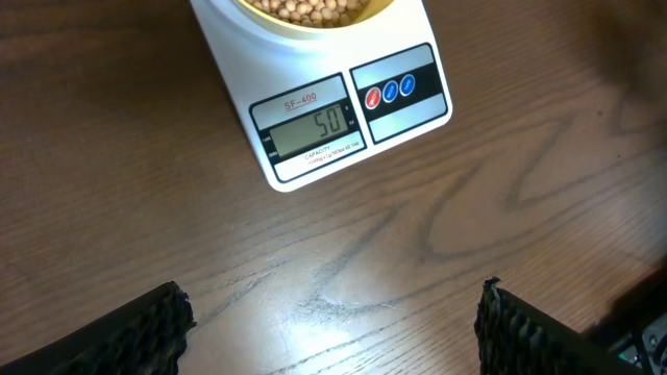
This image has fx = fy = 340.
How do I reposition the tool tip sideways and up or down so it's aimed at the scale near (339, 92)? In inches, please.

0.1 inches right / 1.1 inches up

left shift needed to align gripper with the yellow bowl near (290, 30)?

yes

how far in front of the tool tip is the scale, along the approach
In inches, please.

around 6.5 inches

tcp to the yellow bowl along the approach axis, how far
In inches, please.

around 4.9 inches

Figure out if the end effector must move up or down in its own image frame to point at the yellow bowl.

up

